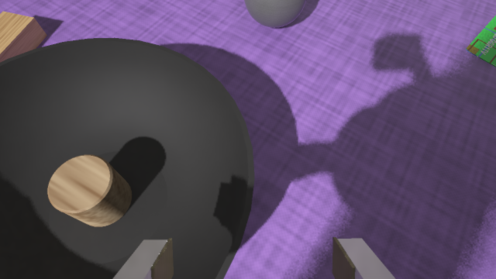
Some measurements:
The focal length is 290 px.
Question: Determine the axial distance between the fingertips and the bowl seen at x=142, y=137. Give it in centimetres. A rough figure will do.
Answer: roughly 9 centimetres

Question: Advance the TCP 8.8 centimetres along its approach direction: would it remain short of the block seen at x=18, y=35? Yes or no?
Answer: yes

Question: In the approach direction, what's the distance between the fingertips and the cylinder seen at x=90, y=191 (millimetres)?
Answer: roughly 38 millimetres

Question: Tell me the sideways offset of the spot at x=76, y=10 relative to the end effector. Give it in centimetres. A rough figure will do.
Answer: 17 centimetres to the left

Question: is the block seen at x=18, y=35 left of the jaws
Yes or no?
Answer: yes

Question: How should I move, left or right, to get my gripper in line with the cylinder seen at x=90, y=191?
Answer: left

